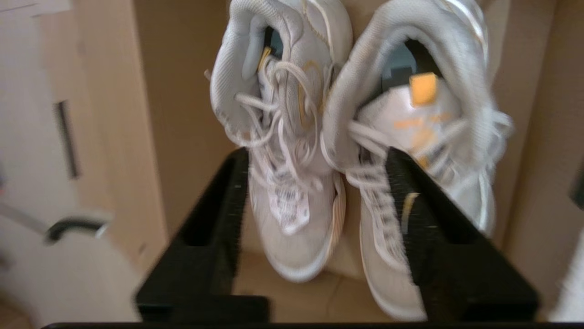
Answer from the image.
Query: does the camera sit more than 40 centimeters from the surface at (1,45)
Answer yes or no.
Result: Yes
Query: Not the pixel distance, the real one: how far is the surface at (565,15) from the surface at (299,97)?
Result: 20.7 centimeters
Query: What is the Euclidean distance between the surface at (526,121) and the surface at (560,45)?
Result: 5.9 centimeters
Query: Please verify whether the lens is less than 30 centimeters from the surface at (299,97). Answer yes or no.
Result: Yes
